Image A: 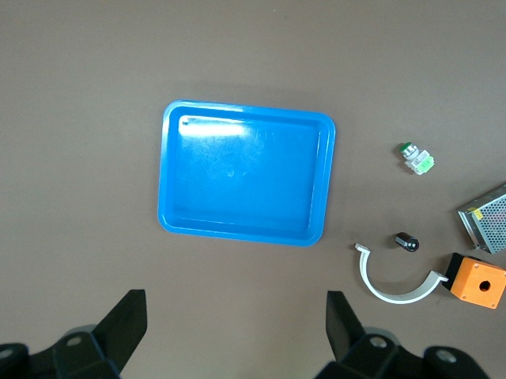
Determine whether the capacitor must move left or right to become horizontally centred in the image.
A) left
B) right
A

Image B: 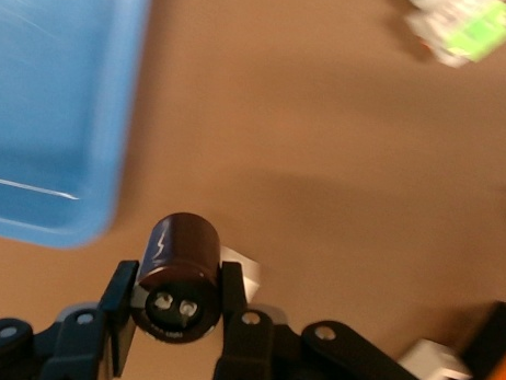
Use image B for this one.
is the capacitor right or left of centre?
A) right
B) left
B

